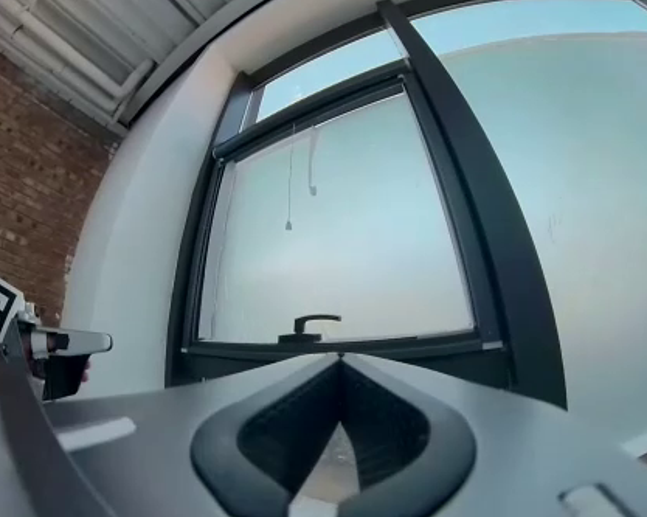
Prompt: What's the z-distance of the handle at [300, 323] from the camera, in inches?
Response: around 21.5in

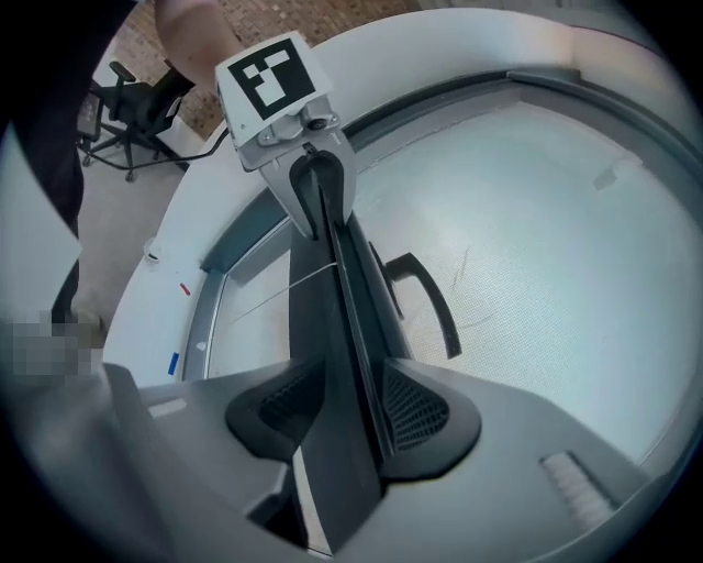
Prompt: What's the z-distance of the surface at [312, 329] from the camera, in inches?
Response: around 5.1in

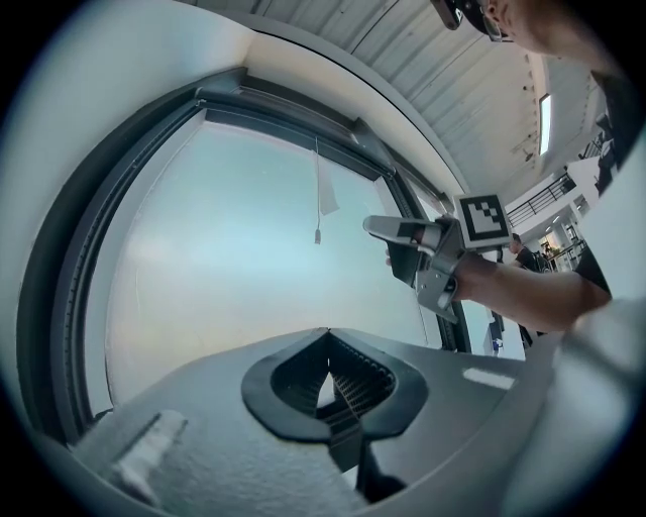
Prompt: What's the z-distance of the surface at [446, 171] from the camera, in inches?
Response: around 55.9in

